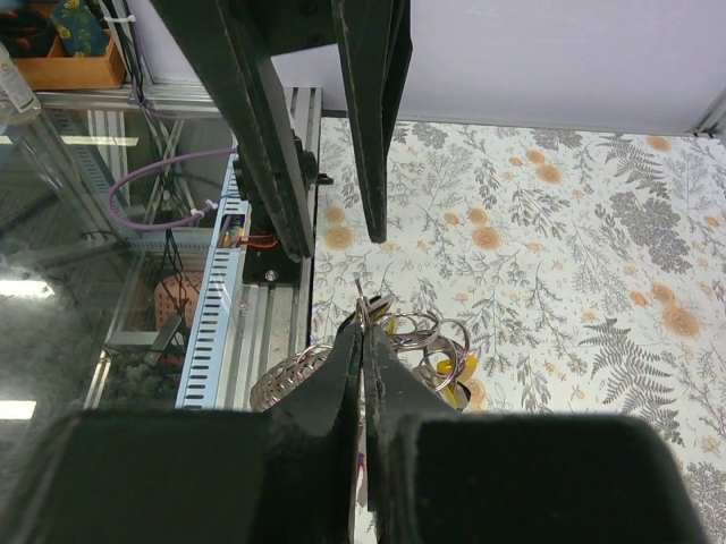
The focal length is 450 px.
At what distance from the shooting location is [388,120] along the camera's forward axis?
15.2 centimetres

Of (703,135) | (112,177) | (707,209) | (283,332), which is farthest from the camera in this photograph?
(703,135)

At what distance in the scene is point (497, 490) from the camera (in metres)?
0.031

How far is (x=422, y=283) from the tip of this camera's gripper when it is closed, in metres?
0.415

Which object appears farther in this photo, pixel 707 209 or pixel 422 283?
pixel 707 209

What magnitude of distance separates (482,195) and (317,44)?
0.527 meters

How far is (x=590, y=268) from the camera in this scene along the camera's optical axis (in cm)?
59.3

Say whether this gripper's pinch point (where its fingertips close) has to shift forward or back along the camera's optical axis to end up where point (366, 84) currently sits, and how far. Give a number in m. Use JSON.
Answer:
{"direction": "back", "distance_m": 0.034}

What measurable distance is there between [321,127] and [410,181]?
178 mm

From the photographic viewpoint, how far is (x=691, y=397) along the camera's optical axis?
50.2 centimetres

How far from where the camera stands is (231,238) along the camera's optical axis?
57.7 cm

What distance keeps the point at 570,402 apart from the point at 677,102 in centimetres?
64.0

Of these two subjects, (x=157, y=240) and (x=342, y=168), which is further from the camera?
(x=342, y=168)

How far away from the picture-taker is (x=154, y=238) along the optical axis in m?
0.569

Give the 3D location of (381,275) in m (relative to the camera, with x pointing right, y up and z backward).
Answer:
(0.019, 0.001, -0.560)

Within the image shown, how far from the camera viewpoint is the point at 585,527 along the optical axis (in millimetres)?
29

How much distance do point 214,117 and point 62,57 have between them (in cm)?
25.4

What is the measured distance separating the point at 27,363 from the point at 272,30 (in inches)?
19.18

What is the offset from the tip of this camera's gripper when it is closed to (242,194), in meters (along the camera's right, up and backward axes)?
(-0.136, 0.109, -0.338)

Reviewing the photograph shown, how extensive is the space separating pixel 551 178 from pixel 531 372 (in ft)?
1.090

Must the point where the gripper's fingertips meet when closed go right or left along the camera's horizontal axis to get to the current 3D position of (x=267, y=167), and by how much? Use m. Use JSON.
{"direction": "left", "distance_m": 0.027}

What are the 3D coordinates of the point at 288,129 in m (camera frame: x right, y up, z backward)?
(-0.025, 0.048, -0.143)

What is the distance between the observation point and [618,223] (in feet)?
2.106

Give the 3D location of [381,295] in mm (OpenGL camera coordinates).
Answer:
(18, -22, -545)

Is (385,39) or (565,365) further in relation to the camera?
(565,365)

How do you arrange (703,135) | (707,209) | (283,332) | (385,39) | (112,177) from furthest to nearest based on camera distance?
(703,135) → (707,209) → (112,177) → (283,332) → (385,39)

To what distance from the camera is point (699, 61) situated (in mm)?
727
